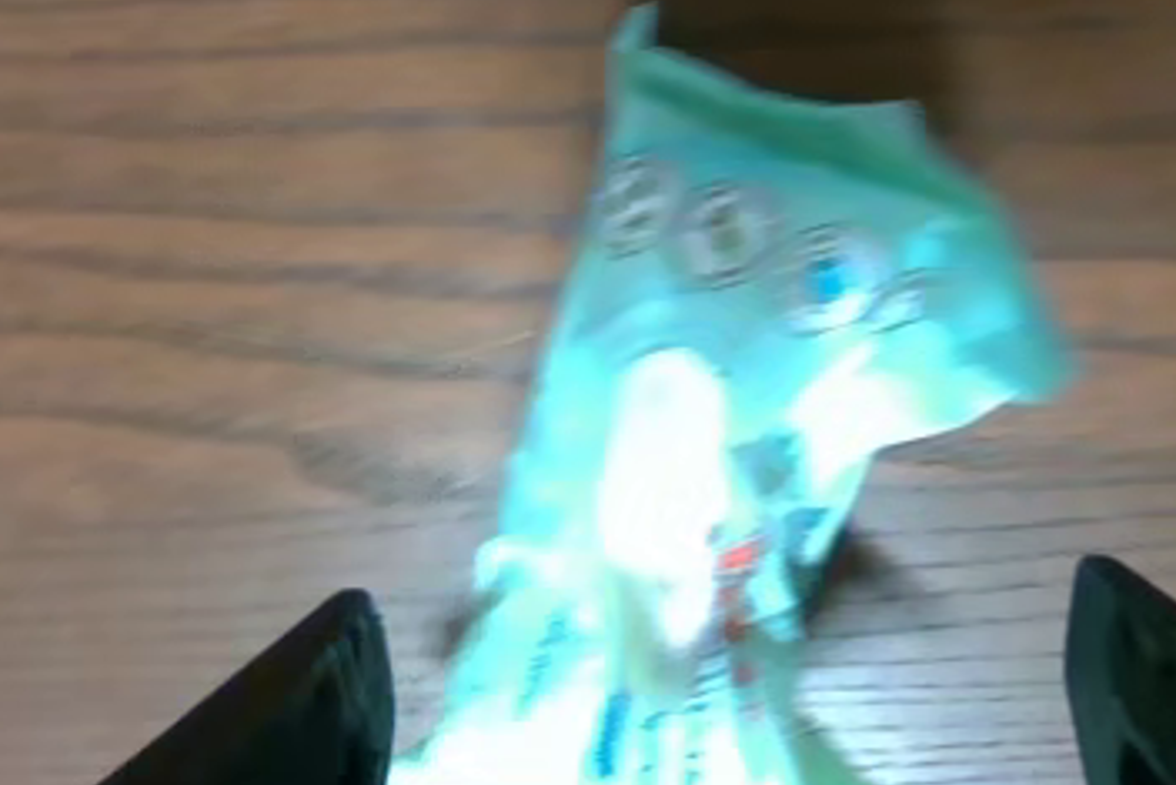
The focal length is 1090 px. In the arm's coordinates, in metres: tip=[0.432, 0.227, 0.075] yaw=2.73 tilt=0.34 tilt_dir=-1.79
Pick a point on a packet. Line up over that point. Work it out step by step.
Packet: pixel (803, 319)
Going straight down, the gripper lands at: (724, 525)
Gap right in the picture ≈ 0.009 m
Gap up in the picture ≈ 0.027 m
Picture right, in the arm's axes = (cos(yaw), sin(yaw)) = (cos(2.73), sin(2.73)) = (-0.916, 0.400)
Picture up, in the arm's axes = (-sin(yaw), cos(yaw)) = (-0.400, -0.916)
Move = gap right × picture right + gap up × picture up = 0.009 × (-0.916, 0.400) + 0.027 × (-0.400, -0.916) = (-0.019, -0.021) m
Target = tip + move = (0.432, 0.227) + (-0.019, -0.021) = (0.413, 0.206) m
Distance to move = √((-0.019)² + (-0.021)²) = 0.028 m
Lined up before the move (within 0.02 m)? 0.028 ≥ 0.02, so no
